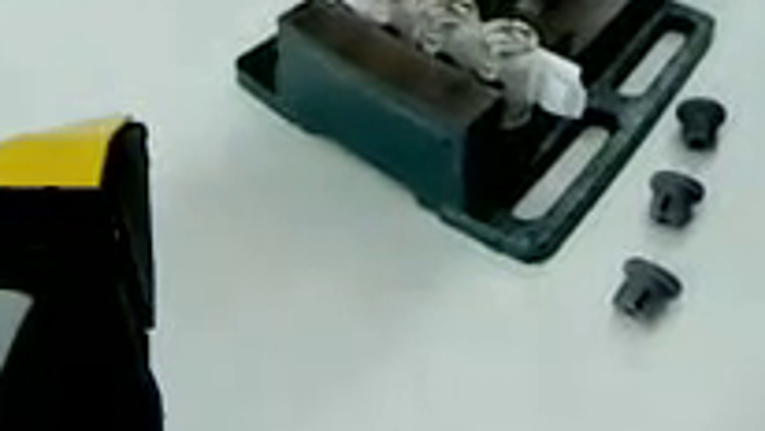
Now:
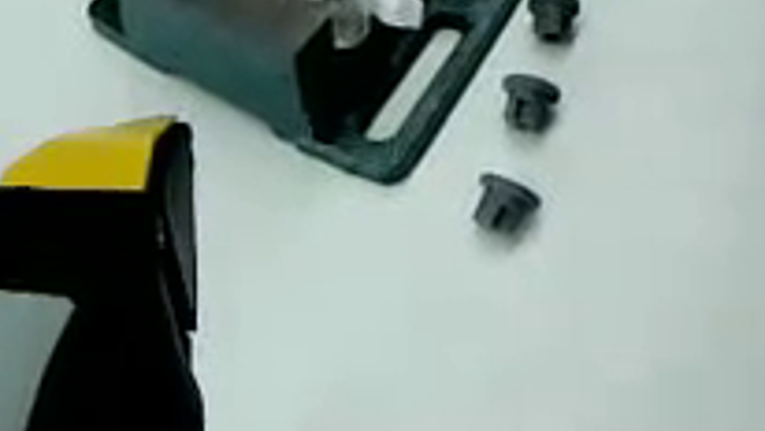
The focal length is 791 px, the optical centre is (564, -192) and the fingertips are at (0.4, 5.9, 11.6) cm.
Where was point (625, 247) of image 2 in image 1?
[753, 344]
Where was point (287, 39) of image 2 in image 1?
[458, 114]
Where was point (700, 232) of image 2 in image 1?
out of view
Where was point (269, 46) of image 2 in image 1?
[436, 119]
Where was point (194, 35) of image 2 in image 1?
[354, 100]
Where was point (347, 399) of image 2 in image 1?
out of view
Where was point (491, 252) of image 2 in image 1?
[627, 336]
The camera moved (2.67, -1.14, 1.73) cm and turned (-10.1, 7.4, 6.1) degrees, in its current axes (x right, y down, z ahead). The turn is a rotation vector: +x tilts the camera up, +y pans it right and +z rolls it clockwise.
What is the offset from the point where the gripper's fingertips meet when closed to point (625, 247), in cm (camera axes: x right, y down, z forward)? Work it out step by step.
Match in image 1: (753, 344)
Lens distortion: too large to triangulate
Estimated depth ≈ 20.5 cm
Right of the camera ≈ 1.8 cm
Down from the camera ≈ 12.8 cm
From the fingertips = (right, down, depth) − fingertips = (1.8, 12.8, 20.5) − (0.4, 5.9, 11.6) = (1.4, 6.9, 8.9) cm
Is that point where the fingertips would close? no
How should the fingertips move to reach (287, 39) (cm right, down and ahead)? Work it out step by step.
Match in image 1: (458, 114)
Lens distortion: too large to triangulate
Estimated depth ≈ 20.8 cm
Right of the camera ≈ -7.9 cm
Down from the camera ≈ 6.6 cm
From the fingertips = (right, down, depth) − fingertips = (-7.9, 6.6, 20.8) − (0.4, 5.9, 11.6) = (-8.3, 0.7, 9.2) cm
Is that point where the fingertips would close? no
